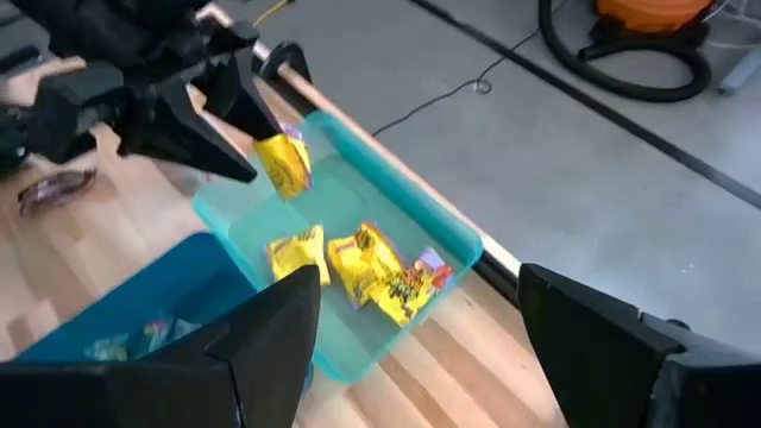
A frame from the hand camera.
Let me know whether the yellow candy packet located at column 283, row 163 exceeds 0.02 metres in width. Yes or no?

Yes

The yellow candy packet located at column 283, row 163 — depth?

The camera sees the yellow candy packet located at column 283, row 163 at a depth of 0.294 metres.

